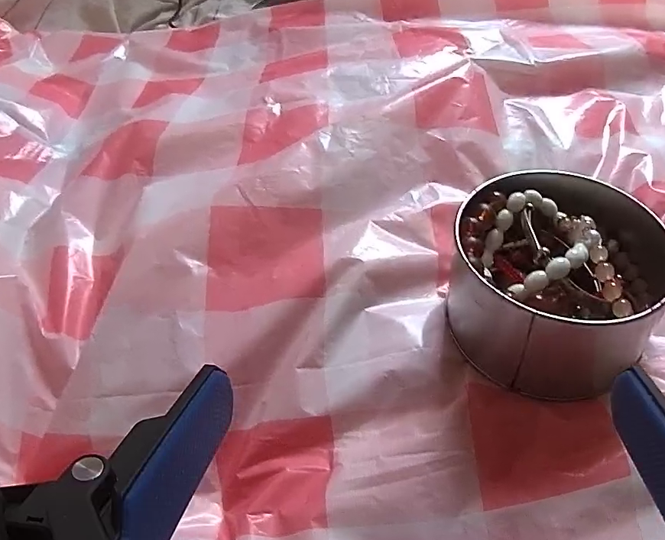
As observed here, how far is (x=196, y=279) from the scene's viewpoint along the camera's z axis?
0.214 m

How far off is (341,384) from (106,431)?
108 mm

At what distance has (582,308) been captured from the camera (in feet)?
0.546

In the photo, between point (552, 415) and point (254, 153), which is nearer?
point (552, 415)

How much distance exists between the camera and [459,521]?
14.9 centimetres

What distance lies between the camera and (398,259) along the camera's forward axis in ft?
0.728

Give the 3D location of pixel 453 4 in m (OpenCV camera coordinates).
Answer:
(0.111, -0.261, 0.399)

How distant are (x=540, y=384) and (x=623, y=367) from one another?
1.40 inches

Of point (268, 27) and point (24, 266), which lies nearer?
point (24, 266)

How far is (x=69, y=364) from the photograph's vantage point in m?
0.200

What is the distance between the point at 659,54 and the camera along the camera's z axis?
32.2 centimetres

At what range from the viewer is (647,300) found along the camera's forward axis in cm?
17.3

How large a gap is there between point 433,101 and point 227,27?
29.1 centimetres

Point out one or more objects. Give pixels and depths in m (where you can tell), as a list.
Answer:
- red-and-white checked plastic sheet [118, 215]: 0.259 m
- round metal tin [565, 311]

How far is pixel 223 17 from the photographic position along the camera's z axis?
48.6 centimetres

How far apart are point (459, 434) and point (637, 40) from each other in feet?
1.283

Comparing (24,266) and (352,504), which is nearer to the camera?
(352,504)

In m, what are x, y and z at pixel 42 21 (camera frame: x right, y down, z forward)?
(-0.357, -0.274, 0.418)
